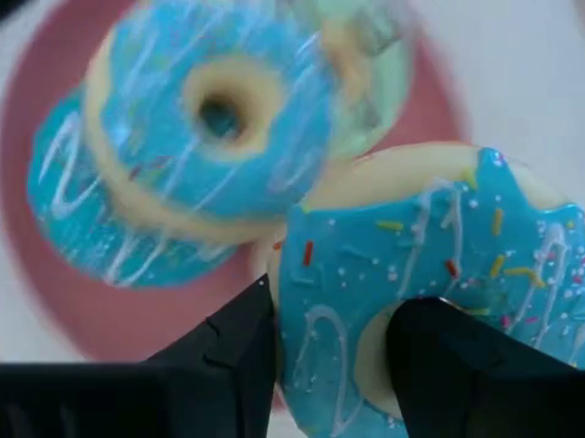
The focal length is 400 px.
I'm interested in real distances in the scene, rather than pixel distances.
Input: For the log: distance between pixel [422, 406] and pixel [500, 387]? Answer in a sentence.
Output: Pixel [422, 406] and pixel [500, 387] sit about 0.029m from each other.
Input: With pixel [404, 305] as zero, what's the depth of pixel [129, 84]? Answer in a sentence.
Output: The depth gap between pixel [404, 305] and the farther pixel [129, 84] is 0.028m.
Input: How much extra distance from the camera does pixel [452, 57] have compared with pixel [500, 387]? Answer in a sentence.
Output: From the viewpoint, pixel [452, 57] is farther than pixel [500, 387] by approximately 0.177m.
